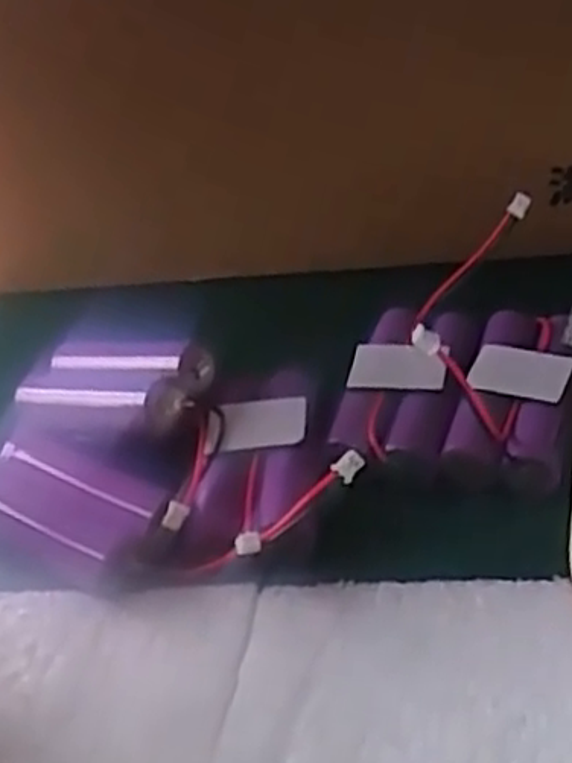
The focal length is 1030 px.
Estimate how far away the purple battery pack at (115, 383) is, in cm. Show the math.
Opposite edges: (15, 389), (208, 388)
Real size ≈ 6.3 cm
Apparent size = √((208 - 15)² + (389 - 388)²) = 193 px
Depth = focal length · real size / apparent size = 1030 · 6.3 / 193 = 33.6 cm
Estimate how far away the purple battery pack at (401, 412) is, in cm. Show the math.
Opposite edges: (459, 311), (403, 468)
Real size ≈ 5.3 cm
Apparent size = √((459 - 403)² + (468 - 311)²) = 167 px
Depth = focal length · real size / apparent size = 1030 · 5.3 / 167 = 32.7 cm
